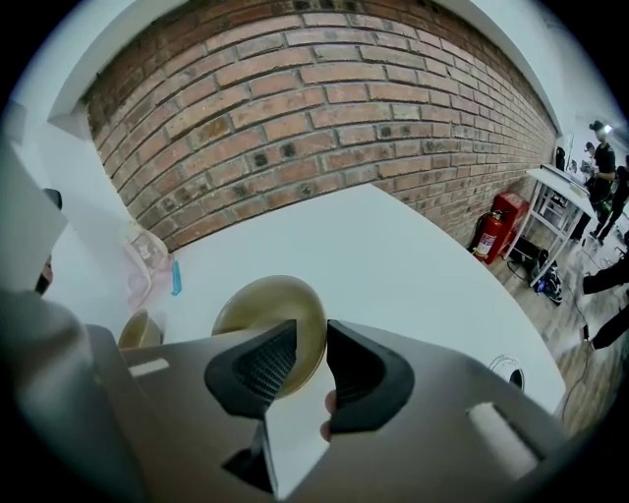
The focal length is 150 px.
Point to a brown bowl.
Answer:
(262,307)

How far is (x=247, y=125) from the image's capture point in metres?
0.284

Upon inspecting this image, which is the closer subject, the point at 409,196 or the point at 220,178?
the point at 220,178

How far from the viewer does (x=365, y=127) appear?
33.3 centimetres

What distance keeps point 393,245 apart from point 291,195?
12.40 inches

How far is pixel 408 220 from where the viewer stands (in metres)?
0.270

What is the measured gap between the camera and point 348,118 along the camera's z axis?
31.4 cm

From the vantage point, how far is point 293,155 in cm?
35.5

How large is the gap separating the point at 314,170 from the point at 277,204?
14.9 centimetres

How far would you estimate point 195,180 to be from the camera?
32.8 cm

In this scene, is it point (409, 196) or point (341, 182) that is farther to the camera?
point (409, 196)

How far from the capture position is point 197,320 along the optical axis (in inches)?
7.82

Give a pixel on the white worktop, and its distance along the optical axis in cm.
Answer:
[393, 256], 21.8 cm

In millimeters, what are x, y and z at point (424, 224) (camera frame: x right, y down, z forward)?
(217, -48, 250)

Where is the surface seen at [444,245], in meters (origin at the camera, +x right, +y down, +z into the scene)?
(0.224, -0.006, 0.205)

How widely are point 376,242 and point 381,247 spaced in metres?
0.015

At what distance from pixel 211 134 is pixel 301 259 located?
1.266 feet

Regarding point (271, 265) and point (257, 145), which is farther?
point (257, 145)

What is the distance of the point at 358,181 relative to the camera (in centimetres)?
43.2
